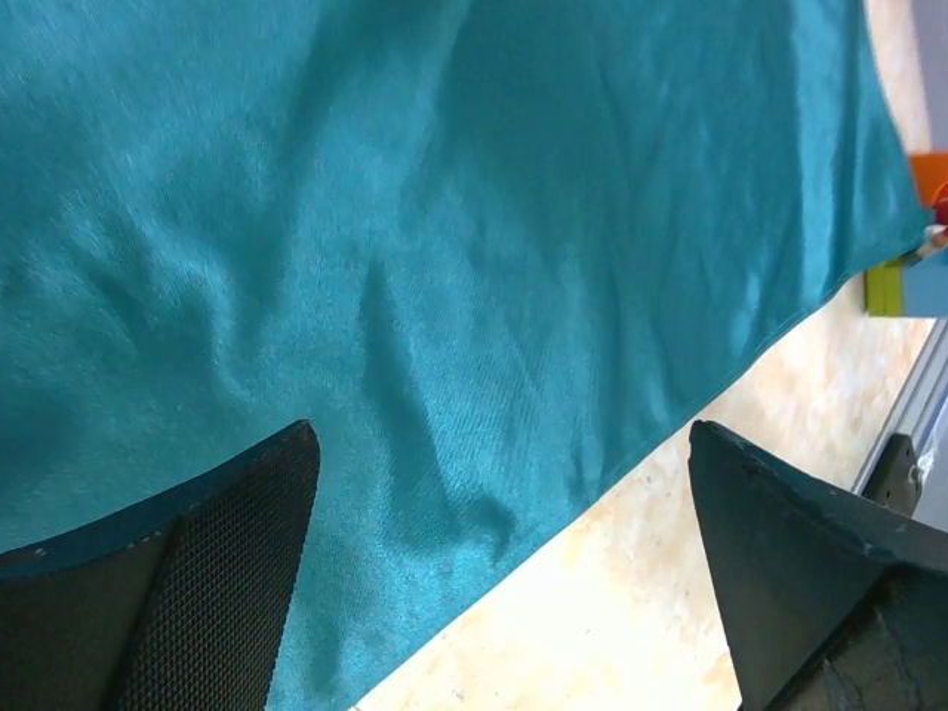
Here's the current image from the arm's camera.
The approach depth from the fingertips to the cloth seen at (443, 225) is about 76 millimetres.
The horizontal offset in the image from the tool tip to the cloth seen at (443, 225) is 19 millimetres left.
